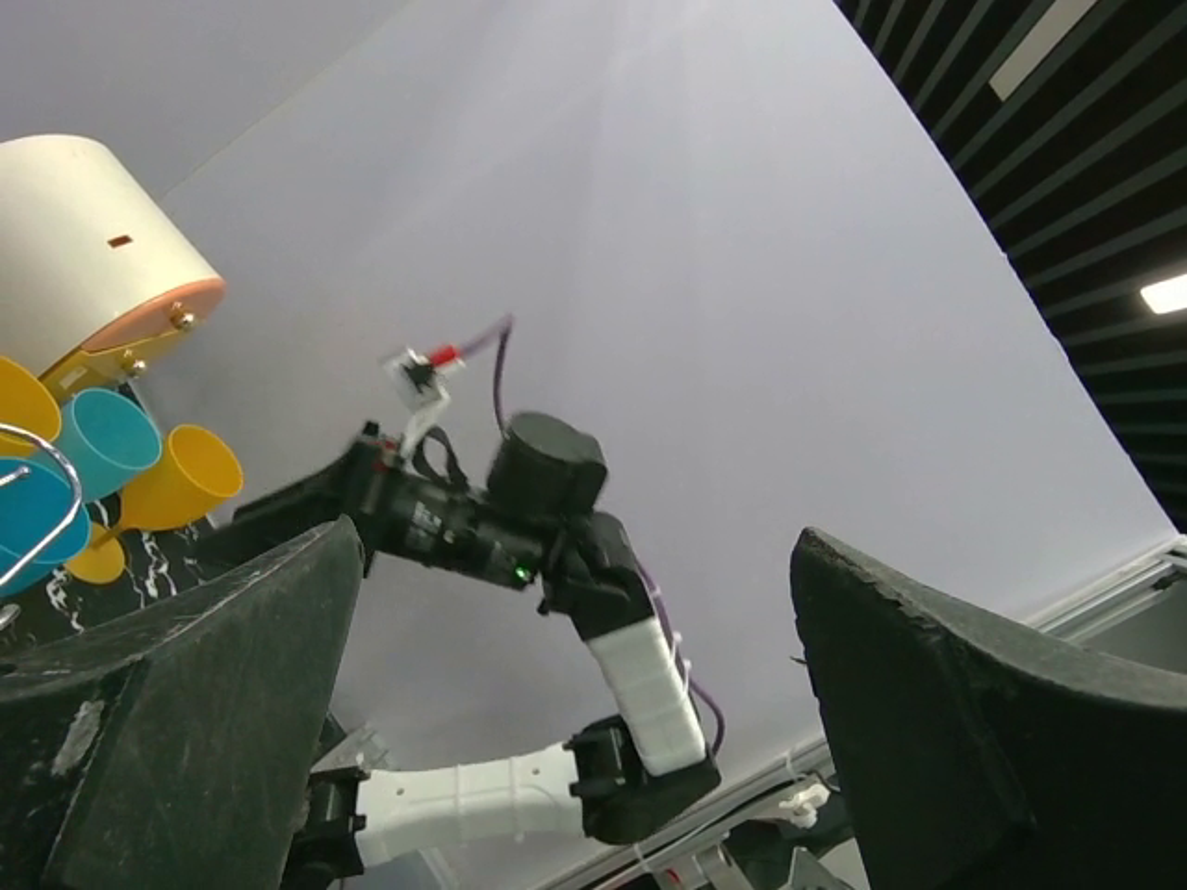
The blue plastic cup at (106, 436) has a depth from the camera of 62 centimeters.
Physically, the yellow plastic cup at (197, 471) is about 11 centimeters in length.
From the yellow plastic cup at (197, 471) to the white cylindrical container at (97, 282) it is 19 centimeters.
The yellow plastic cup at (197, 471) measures 6 centimeters across.
